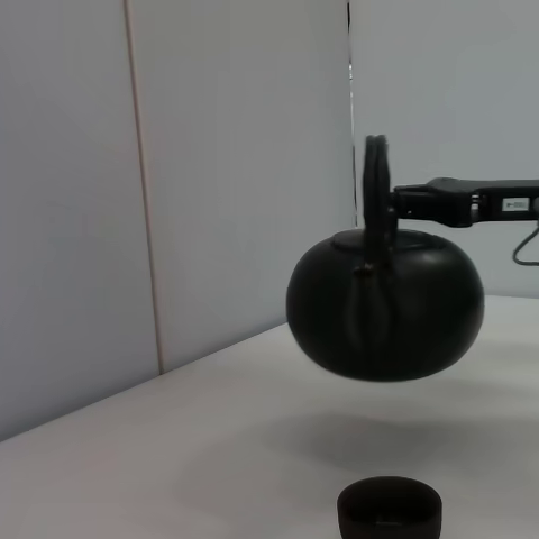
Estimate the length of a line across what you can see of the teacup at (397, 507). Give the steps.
Real span ≈ 5.1 cm
Opposite edges: (337, 507), (441, 507)
Span in pixels = 441 − 337 = 104 px
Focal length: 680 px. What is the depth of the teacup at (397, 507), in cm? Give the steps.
Distance from the camera = focal length × real span ÷ span in pixels = 680 × 5.1 ÷ 104 = 33.3 cm
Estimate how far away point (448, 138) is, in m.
0.877
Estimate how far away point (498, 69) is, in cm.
82.8
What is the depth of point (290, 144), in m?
0.813
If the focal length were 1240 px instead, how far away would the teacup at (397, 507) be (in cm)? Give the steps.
Distance from the camera = focal length × real span ÷ span in pixels = 1240 × 5.1 ÷ 104 = 60.8 cm
